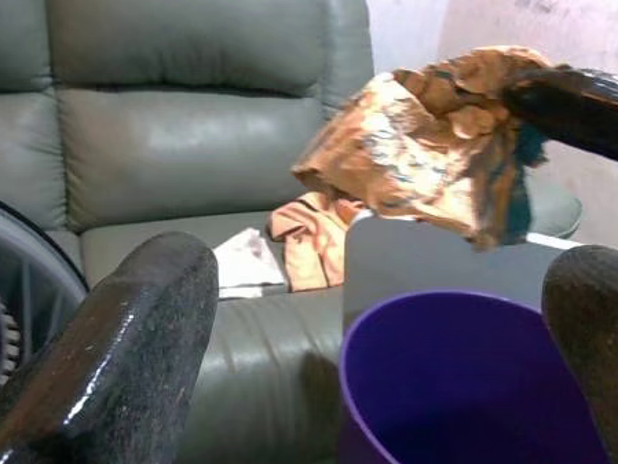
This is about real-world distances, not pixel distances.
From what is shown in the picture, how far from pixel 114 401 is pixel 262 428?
2.322 ft

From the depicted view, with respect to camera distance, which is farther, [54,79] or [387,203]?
[54,79]

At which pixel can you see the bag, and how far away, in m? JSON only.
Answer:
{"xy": [414, 153], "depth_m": 0.281}

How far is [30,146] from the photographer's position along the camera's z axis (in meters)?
0.982

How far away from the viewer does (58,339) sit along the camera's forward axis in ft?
0.223

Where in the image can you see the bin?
(476, 428)

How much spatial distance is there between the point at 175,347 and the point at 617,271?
0.220ft

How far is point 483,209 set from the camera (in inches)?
10.44

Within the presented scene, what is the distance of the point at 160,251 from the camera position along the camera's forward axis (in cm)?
8.9

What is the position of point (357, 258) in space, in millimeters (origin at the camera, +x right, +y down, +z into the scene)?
(60, 32, 678)

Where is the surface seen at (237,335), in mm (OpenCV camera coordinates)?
(-95, 139, 757)

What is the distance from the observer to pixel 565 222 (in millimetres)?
909

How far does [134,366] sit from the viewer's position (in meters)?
0.067

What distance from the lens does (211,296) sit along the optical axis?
10.1 centimetres

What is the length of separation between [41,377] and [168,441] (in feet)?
0.085

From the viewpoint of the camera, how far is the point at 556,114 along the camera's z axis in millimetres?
248

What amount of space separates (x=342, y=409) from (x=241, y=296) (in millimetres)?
444

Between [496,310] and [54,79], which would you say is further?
[54,79]

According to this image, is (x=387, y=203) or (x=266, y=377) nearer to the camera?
(x=387, y=203)
